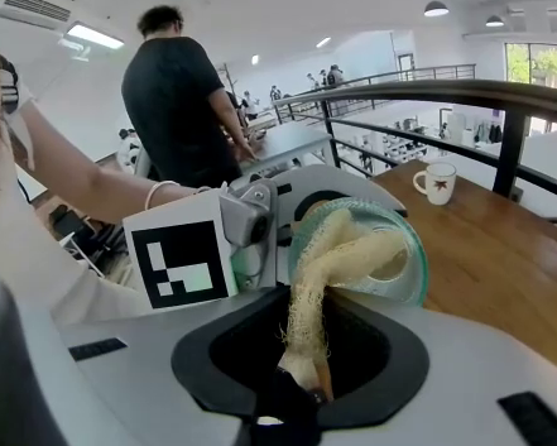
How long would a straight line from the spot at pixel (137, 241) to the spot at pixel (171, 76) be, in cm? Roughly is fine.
81 cm

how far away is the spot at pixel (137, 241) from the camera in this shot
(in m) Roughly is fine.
0.11 m

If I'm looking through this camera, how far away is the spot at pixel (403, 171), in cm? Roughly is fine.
57 cm

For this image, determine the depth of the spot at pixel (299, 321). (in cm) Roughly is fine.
10 cm

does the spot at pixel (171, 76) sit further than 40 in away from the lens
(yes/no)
no

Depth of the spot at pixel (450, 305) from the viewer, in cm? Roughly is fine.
24 cm

